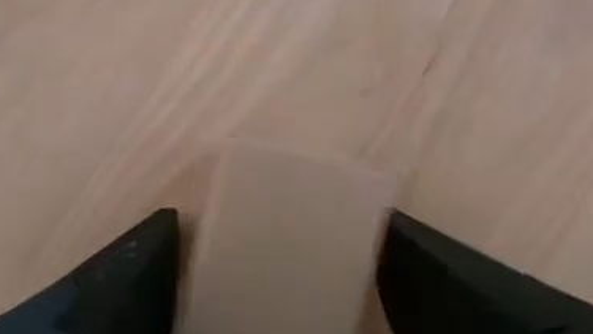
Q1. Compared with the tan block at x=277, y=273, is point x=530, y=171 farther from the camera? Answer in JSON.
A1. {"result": true}

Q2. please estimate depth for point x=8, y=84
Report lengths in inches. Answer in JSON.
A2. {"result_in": 4.0}

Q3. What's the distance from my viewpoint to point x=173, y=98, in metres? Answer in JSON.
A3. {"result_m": 0.107}

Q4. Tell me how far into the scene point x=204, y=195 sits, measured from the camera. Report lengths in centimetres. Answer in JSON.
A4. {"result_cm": 10.7}

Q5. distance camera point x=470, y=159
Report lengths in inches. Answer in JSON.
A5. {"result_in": 4.6}

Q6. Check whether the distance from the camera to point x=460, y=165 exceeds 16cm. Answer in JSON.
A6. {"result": false}

